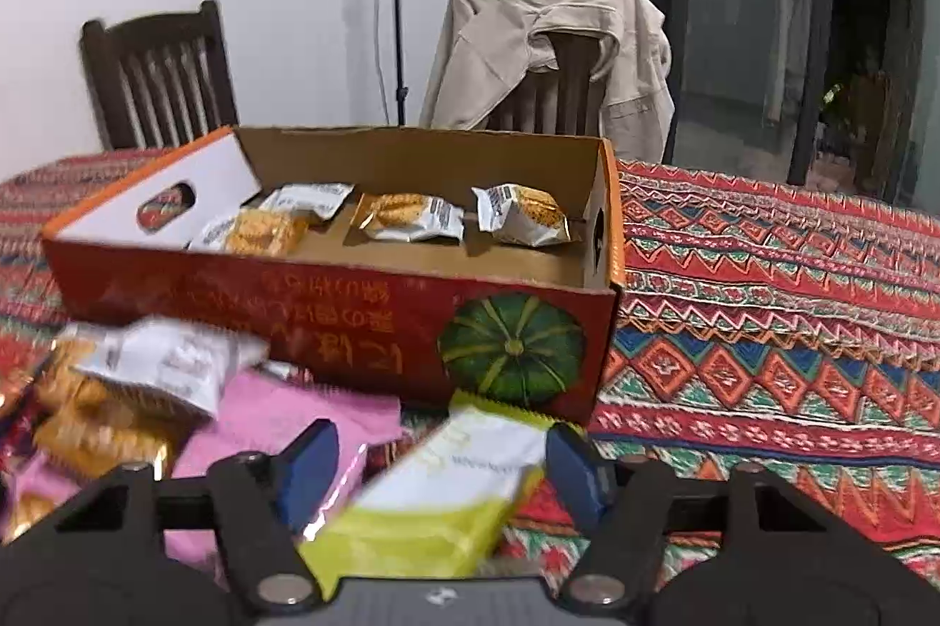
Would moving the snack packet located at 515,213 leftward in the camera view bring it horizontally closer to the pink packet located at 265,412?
Yes.
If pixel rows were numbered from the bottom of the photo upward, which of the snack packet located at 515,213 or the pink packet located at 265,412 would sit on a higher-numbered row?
The snack packet.
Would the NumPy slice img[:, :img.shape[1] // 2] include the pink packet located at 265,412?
Yes.
